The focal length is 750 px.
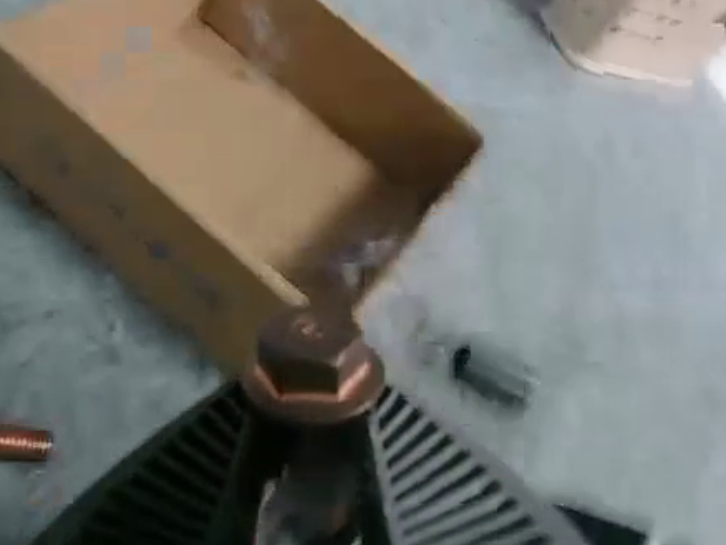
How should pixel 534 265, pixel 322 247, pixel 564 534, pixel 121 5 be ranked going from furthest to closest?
pixel 534 265 > pixel 322 247 > pixel 121 5 > pixel 564 534

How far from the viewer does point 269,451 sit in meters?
0.115

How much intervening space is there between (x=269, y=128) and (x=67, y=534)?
0.307 meters

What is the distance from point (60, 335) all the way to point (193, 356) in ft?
0.155

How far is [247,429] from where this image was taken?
111 mm

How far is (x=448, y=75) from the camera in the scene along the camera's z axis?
513mm

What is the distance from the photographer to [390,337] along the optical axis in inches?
13.17

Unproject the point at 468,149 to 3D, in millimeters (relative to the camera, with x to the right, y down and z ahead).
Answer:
(51, -60, 366)

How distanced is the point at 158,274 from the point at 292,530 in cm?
16.2

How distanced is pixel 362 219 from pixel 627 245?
204 millimetres

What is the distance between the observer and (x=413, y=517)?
92mm

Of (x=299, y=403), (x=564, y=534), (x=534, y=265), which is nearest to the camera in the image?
(x=564, y=534)

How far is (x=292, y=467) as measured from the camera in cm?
11.5

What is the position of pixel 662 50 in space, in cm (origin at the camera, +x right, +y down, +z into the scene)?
(23.6, -17.6, 60.0)

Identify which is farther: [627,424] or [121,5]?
[627,424]

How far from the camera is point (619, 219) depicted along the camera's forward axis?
1.644 feet

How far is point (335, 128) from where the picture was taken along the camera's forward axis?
386 mm

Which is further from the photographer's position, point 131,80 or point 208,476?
point 131,80

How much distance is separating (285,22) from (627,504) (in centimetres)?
27.7

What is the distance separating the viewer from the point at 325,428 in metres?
0.109

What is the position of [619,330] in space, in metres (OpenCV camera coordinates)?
(0.142, 0.032, 0.423)

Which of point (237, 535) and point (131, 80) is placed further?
point (131, 80)

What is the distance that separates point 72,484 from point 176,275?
0.251 ft
